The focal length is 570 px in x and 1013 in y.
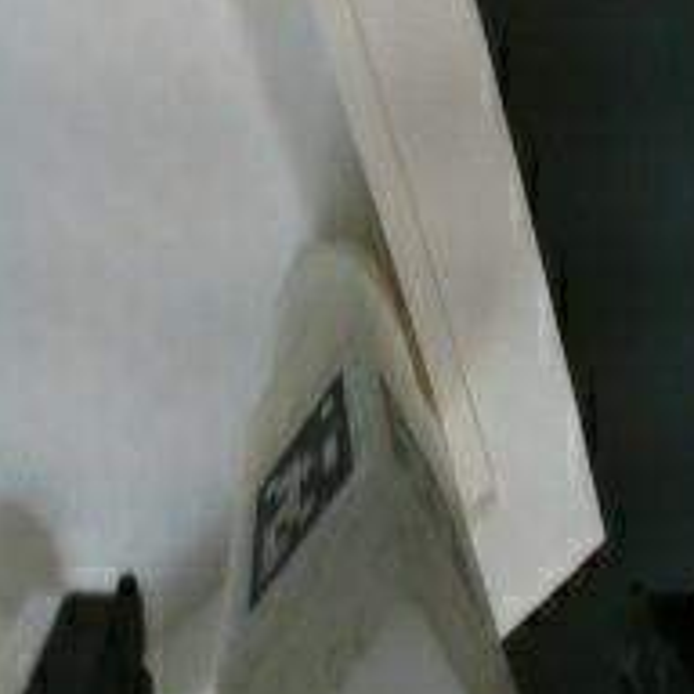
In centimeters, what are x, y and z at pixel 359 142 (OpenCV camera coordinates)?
(0.2, -2.3, 11.1)

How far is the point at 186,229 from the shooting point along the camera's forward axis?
5.41 inches

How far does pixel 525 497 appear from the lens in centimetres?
13.1

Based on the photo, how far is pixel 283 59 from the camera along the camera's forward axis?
13.2 centimetres

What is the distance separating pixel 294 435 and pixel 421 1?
0.051 m

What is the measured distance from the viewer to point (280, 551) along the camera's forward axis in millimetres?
81

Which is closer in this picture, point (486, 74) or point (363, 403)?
point (363, 403)

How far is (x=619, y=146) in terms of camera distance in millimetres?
145

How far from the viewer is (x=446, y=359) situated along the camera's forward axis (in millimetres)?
122

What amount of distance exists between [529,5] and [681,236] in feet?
0.183

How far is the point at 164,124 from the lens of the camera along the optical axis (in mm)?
132

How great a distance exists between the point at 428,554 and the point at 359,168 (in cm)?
7.9

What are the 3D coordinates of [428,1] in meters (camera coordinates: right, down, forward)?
(0.015, -0.036, 0.106)

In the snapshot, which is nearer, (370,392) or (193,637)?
(370,392)

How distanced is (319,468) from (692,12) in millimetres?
118

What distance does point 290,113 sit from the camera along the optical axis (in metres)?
0.134

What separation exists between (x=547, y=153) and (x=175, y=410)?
0.101m

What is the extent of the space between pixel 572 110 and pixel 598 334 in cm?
3.6

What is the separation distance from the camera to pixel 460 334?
121mm

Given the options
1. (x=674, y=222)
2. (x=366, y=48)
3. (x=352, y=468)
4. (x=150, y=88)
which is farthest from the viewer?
(x=674, y=222)

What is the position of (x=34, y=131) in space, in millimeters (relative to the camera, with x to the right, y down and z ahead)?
(-72, -28, 130)

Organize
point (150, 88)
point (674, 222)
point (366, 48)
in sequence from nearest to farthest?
point (366, 48) → point (150, 88) → point (674, 222)
